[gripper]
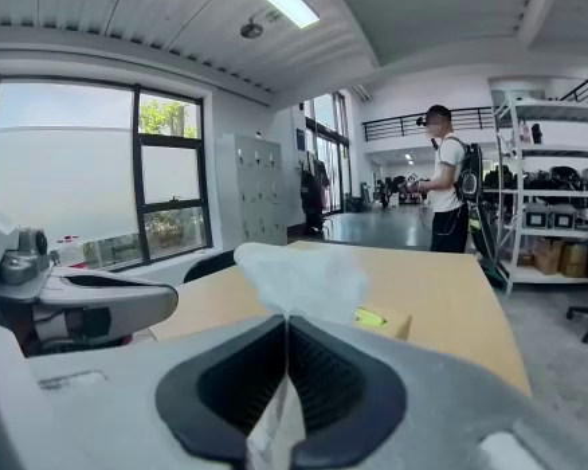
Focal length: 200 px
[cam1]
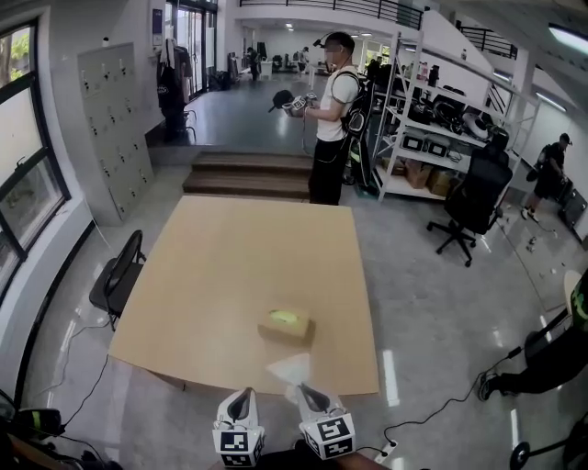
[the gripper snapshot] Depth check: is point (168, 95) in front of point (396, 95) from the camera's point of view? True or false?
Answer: True
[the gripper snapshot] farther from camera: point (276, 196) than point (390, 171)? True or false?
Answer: False
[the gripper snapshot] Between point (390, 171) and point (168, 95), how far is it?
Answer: 505 cm
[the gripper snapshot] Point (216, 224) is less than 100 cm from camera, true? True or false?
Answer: False
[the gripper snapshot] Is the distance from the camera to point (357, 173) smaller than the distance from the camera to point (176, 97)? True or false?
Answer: False
